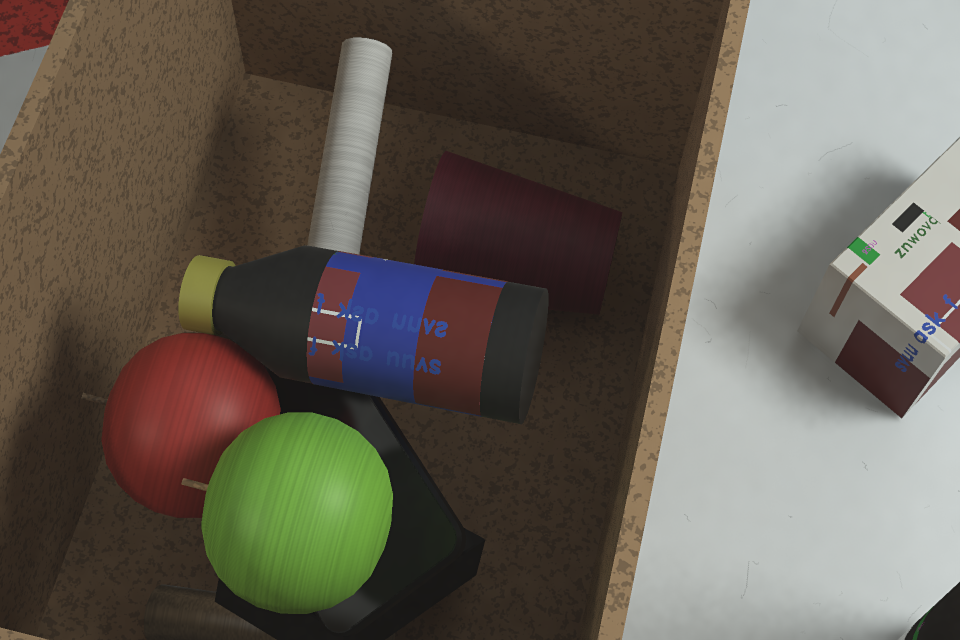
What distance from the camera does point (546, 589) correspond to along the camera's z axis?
0.72 m

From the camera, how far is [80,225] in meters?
0.65

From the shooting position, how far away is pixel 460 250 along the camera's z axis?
727 millimetres

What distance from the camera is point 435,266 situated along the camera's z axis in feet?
2.40

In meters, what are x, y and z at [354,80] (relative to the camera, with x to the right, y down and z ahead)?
(-0.060, -0.115, 0.730)

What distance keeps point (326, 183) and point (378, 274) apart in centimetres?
15.8

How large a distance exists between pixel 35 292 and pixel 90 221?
0.06 metres

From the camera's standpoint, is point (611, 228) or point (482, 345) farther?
point (611, 228)

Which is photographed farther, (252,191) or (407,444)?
(252,191)

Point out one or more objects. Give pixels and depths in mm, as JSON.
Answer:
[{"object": "cup", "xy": [517, 233], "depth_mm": 726}]

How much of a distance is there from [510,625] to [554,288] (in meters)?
0.16

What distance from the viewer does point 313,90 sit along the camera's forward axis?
2.765 ft

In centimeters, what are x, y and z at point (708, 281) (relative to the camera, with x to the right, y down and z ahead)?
(12.0, -2.0, 80.0)

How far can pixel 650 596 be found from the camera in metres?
0.72

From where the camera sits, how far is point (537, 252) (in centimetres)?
72.7

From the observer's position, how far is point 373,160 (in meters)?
0.73

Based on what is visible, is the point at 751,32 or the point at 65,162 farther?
the point at 751,32

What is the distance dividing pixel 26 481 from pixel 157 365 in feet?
0.38
